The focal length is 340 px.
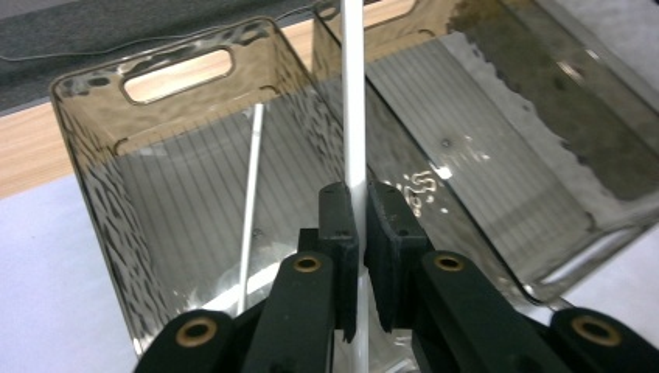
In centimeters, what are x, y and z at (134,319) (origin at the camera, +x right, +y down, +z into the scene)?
(-9.7, 6.6, 16.6)

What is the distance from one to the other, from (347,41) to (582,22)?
0.451m

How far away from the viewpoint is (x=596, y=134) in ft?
0.859

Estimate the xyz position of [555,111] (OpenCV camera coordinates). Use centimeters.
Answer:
(19.2, -6.4, 28.4)

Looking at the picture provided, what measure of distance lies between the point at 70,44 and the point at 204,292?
1.413m

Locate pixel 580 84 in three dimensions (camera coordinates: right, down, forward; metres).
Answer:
(0.194, -0.079, 0.258)

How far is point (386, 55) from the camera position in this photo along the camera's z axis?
0.347m

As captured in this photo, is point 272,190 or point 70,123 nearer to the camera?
point 70,123

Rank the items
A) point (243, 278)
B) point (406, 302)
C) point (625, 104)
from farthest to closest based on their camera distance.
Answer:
point (625, 104), point (243, 278), point (406, 302)

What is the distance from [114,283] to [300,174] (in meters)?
0.154

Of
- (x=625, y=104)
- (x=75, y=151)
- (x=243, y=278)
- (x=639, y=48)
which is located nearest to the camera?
(x=75, y=151)

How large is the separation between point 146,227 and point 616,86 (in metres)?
0.381

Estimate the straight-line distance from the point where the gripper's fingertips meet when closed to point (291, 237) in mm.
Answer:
154

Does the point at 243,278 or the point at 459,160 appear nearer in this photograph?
the point at 243,278

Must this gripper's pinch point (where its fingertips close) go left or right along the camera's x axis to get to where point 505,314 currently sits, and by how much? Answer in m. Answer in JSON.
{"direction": "right", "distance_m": 0.020}

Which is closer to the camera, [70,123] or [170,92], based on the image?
[70,123]

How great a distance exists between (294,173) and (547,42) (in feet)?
0.776

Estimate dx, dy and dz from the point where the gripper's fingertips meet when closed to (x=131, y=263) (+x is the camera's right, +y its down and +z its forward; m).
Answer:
(-0.127, 0.038, 0.086)

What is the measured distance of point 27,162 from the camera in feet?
0.938

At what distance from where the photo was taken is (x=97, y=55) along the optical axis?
1197mm

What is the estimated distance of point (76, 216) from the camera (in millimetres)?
253

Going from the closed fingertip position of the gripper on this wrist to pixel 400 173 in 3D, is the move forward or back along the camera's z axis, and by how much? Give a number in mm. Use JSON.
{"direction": "forward", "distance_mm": 139}

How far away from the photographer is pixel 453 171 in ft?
0.977

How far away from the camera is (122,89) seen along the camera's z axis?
0.242m

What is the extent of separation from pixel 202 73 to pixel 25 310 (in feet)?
0.673

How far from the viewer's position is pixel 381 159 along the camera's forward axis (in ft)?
0.880

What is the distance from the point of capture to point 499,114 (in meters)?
0.329
